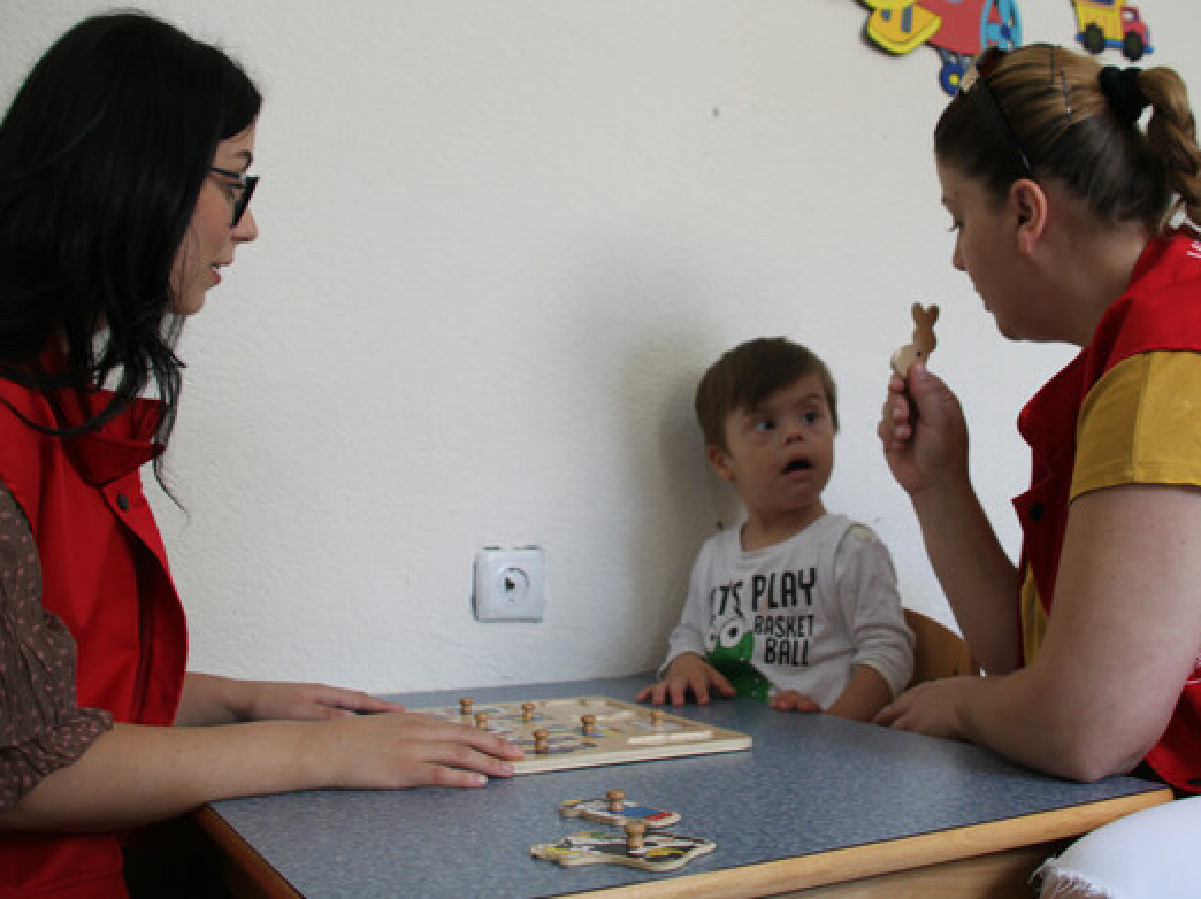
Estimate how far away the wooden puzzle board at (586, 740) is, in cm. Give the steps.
Opposite edges: (424, 711), (750, 746)
True size ~ 30.4 cm
Apparent size = sqrt((750 - 424)**2 + (746 - 711)**2) = 328 px
Focal length ~ 1210 px
Distance from the camera = focal length * true size / apparent size = 1210 * 30.4 / 328 = 112.1 cm
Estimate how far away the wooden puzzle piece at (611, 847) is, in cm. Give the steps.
Opposite edges: (535, 844), (710, 853)
True size ~ 10.8 cm
Apparent size = sqrt((710 - 535)**2 + (853 - 844)**2) = 175 px
Distance from the camera = focal length * true size / apparent size = 1210 * 10.8 / 175 = 74.7 cm
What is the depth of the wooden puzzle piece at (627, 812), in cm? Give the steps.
Opposite edges: (565, 801), (678, 823)
True size ~ 8.0 cm
Apparent size = sqrt((678 - 565)**2 + (823 - 801)**2) = 115 px
Distance from the camera = focal length * true size / apparent size = 1210 * 8.0 / 115 = 84.2 cm
